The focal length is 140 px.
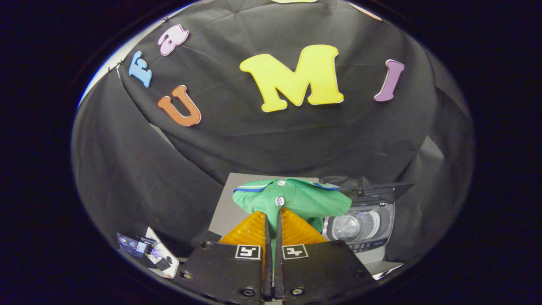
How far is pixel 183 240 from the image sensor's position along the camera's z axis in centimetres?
84.1

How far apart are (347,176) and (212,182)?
4.263ft

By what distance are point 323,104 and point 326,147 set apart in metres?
0.374

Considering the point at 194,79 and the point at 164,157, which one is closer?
the point at 194,79

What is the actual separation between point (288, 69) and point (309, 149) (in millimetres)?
579

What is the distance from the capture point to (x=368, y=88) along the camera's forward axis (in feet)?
1.310

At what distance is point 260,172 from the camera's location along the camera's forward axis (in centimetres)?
118.9

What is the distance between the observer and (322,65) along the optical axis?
13.77 inches

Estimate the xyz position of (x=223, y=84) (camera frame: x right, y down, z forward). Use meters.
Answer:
(-0.212, -0.334, 0.467)

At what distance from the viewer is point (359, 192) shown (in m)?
0.411

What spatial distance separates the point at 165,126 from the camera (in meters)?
0.703

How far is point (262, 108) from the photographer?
0.574 meters

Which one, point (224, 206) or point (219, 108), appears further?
point (219, 108)

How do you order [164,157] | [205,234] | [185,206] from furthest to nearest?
[205,234] → [185,206] → [164,157]

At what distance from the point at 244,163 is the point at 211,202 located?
616 millimetres

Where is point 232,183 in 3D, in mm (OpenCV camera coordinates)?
(-174, 136, 528)

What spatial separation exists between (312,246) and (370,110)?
0.707 m

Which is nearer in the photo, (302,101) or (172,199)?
(302,101)

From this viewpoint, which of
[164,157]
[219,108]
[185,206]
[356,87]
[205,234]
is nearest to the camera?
[356,87]

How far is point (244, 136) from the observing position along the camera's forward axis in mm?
782

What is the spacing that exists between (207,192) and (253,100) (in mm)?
1047

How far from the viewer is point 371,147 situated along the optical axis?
766 millimetres

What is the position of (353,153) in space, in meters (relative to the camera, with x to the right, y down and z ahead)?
(0.560, -0.004, 0.860)
